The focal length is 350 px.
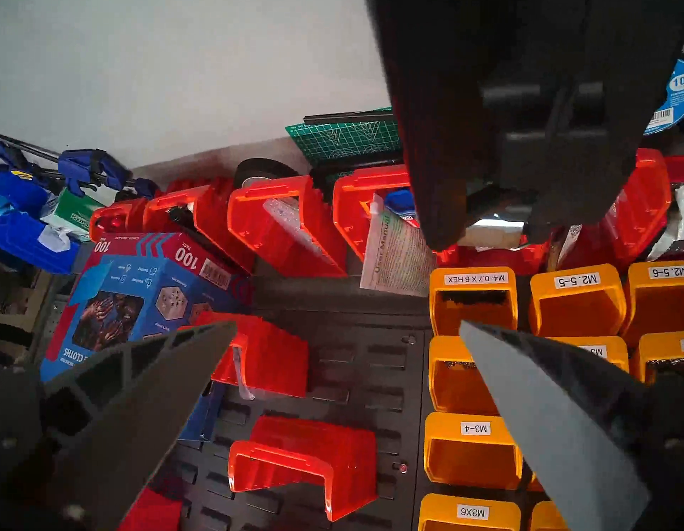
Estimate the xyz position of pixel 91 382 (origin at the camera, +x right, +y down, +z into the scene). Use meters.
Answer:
(-0.054, 0.026, 0.068)

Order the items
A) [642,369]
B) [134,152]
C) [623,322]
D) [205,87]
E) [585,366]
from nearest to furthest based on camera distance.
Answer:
[585,366] < [642,369] < [623,322] < [205,87] < [134,152]

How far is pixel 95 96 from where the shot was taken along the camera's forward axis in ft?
1.38

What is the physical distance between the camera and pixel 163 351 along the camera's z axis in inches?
3.26

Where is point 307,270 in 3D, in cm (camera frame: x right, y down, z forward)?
(-5.1, 1.0, 51.0)

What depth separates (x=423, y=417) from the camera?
414 mm

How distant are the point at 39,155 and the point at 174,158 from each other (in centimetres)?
29.1

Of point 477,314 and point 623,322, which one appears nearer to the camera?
point 623,322

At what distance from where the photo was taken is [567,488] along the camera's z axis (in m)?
0.07

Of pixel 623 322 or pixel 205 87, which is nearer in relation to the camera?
pixel 623 322

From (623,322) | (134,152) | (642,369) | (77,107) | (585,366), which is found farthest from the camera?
(134,152)

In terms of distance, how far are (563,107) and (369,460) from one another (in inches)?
16.05

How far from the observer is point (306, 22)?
302 mm

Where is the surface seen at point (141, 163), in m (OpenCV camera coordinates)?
(-0.358, -0.175, 0.571)

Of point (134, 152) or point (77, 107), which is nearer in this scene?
point (77, 107)

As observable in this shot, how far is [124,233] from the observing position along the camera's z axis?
462 millimetres

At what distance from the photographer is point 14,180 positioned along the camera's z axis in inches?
24.58

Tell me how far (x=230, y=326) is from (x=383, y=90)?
350 mm

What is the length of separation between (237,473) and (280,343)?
150mm

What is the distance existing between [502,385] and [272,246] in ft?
1.34

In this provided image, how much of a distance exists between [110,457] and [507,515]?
345mm

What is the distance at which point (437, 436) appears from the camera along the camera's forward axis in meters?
0.33

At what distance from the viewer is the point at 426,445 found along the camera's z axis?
1.091 ft
